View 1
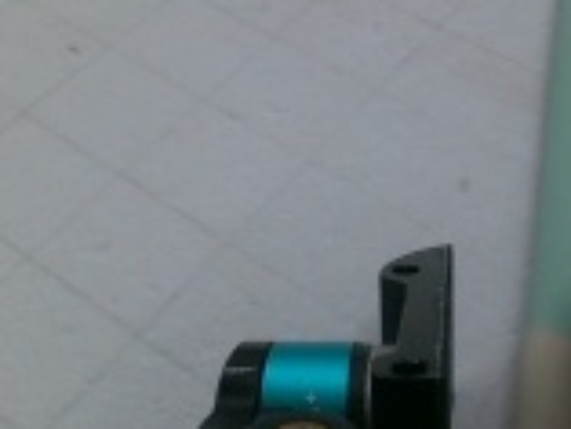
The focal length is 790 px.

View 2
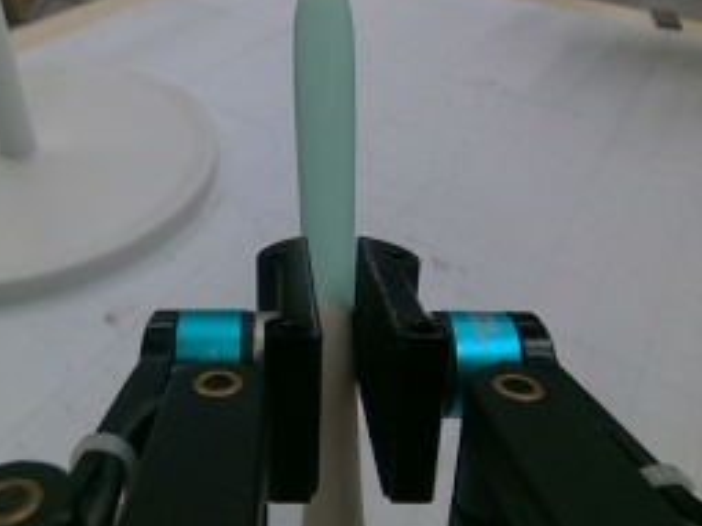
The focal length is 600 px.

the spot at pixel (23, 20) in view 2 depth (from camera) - 200.3cm
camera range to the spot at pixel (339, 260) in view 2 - 10.0cm
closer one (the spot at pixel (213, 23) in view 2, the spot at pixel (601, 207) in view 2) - the spot at pixel (601, 207) in view 2
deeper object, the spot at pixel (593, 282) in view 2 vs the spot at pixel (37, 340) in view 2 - the spot at pixel (593, 282) in view 2
